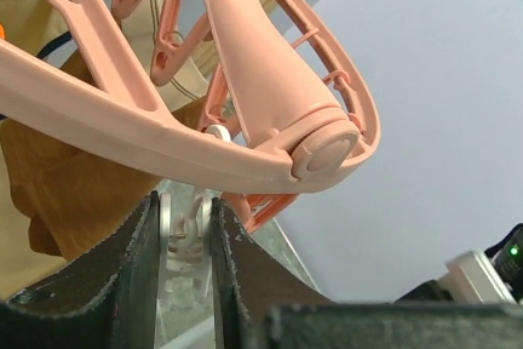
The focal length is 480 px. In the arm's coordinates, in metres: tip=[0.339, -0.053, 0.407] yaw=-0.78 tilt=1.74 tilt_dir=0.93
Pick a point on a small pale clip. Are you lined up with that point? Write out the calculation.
Small pale clip: at (184, 228)
Where the gripper would land if lowered vertically: (187, 208)
Gap right in the image ≈ 0.001 m
Gap up in the image ≈ -0.006 m
Image right, in the arm's axes = (cos(yaw), sin(yaw)) = (cos(-0.78), sin(-0.78)) = (0.711, -0.703)
Image up, in the arm's axes = (-sin(yaw), cos(yaw)) = (0.703, 0.711)
Move = gap right × image right + gap up × image up = 0.001 × (0.711, -0.703) + (-0.006) × (0.703, 0.711) = (-0.004, -0.005) m
Goal = tip + move = (0.339, -0.053) + (-0.004, -0.005) = (0.335, -0.058) m
Length of the move = √((-0.004)² + (-0.005)²) = 0.006 m
Lined up (within 0.02 m)? 0.006 < 0.02, so yes
